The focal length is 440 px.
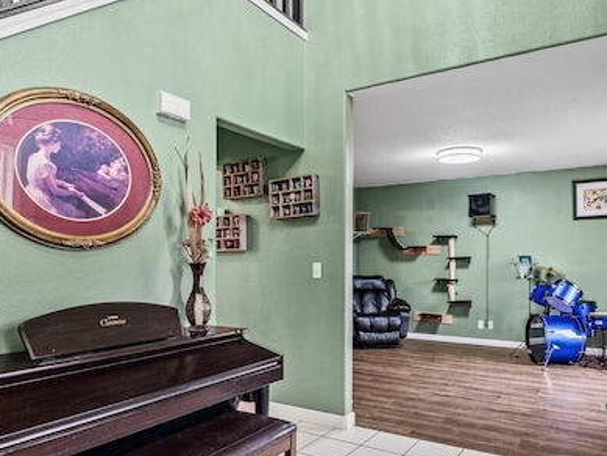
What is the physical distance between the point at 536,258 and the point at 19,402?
6018 millimetres

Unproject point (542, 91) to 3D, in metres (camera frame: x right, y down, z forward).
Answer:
(1.82, -1.03, 3.28)

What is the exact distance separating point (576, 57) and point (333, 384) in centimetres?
274

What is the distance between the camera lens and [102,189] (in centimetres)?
217

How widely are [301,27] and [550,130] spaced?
257cm

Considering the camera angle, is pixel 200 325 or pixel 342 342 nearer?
pixel 200 325

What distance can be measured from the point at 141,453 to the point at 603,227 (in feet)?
19.3

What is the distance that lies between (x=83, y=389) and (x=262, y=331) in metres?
2.08

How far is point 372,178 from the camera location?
681 cm

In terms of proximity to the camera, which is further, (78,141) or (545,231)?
(545,231)

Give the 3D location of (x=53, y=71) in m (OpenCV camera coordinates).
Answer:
(-1.06, -0.66, 2.07)

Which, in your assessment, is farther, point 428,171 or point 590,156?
point 428,171

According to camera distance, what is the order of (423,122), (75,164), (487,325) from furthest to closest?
1. (487,325)
2. (423,122)
3. (75,164)

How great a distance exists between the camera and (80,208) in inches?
82.2

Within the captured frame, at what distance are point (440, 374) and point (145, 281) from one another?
3.49 metres

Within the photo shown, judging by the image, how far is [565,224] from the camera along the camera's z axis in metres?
5.65

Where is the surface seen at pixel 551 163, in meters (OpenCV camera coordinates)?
(3.20, -0.82, 5.47)

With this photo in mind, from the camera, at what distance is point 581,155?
199 inches

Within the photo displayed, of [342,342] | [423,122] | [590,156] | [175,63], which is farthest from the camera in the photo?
[590,156]

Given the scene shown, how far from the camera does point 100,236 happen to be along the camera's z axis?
2.14 m

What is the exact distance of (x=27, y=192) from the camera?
1.93 meters

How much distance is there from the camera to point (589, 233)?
18.0ft

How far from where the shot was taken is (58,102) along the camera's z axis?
80.5 inches
